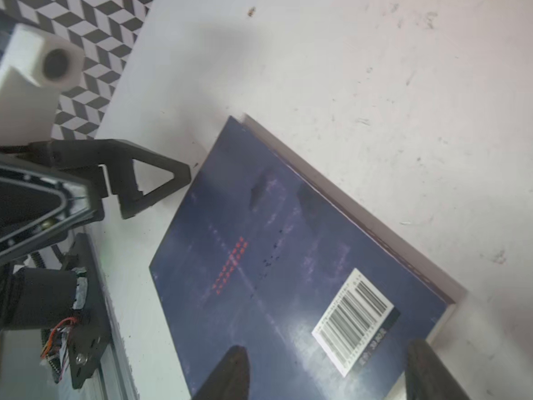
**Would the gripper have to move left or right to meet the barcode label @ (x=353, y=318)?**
Should be right.

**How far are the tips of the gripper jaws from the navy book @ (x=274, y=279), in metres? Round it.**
About 0.08 m straight-line.

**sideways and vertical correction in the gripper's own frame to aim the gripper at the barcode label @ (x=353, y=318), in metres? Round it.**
You'd move 0.02 m right and 0.03 m down.

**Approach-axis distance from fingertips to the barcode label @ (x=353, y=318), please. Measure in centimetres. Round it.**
Roughly 4 cm ahead of the tips.

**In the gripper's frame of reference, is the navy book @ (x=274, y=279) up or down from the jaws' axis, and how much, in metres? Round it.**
It's 0.04 m down in the gripper's frame.

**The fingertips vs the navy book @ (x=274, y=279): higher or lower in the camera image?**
In the camera image, the fingertips appear lower than the navy book @ (x=274, y=279).

